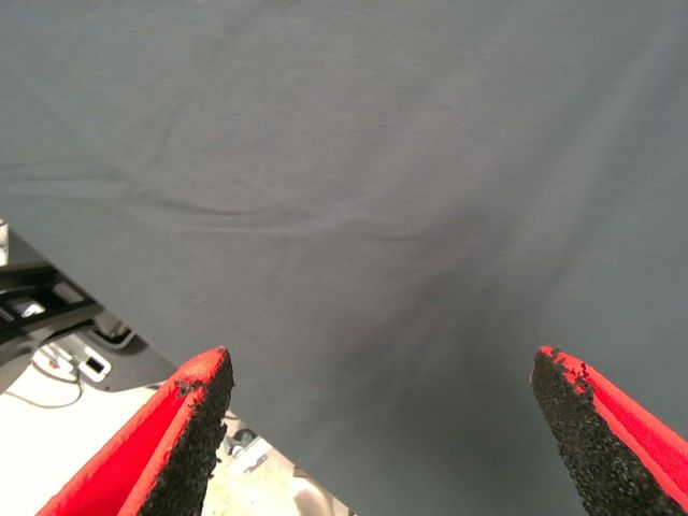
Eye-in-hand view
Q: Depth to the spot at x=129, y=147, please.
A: 19.7 cm
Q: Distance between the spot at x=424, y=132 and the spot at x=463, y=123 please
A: 1.7 cm
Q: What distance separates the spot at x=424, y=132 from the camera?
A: 18.1 cm
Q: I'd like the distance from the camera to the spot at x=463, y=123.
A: 17.8 cm
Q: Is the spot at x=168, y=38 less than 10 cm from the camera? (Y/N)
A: N
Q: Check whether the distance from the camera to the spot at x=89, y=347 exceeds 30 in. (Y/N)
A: Y
